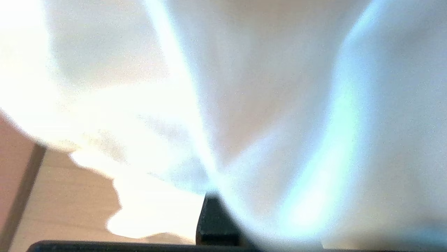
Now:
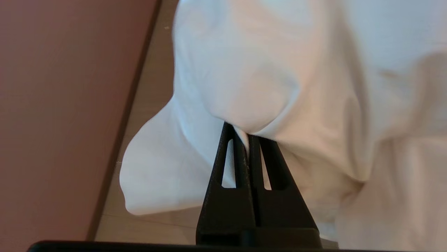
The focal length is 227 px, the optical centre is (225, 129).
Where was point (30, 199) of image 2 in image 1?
out of view
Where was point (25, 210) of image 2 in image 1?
out of view
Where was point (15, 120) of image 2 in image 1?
out of view
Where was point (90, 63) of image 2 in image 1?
out of view
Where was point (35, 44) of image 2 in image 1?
out of view
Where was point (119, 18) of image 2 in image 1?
out of view
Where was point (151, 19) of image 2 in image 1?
out of view
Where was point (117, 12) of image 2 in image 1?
out of view
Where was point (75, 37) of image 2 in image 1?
out of view
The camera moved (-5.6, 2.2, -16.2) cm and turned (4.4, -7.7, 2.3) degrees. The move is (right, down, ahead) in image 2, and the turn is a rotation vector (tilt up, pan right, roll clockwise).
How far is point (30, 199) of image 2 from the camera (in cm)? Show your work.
In image 1: out of view, so can't triangulate
Estimated depth ≈ 79.0 cm
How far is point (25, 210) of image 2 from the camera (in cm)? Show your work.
In image 1: out of view, so can't triangulate
Estimated depth ≈ 77.7 cm
